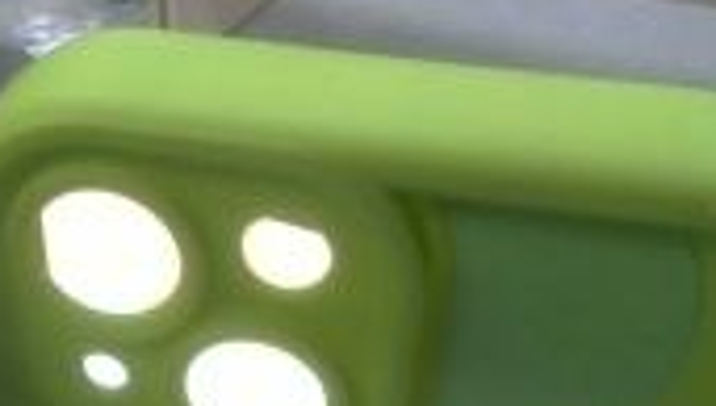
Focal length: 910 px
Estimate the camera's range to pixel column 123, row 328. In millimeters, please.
80 mm
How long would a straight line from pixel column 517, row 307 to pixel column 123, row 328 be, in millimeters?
34 mm
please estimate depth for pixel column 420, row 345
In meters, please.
0.078 m
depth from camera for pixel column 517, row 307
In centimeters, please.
7.7 cm
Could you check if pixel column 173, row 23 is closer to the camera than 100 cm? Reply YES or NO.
NO
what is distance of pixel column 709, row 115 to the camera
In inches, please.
3.0 in
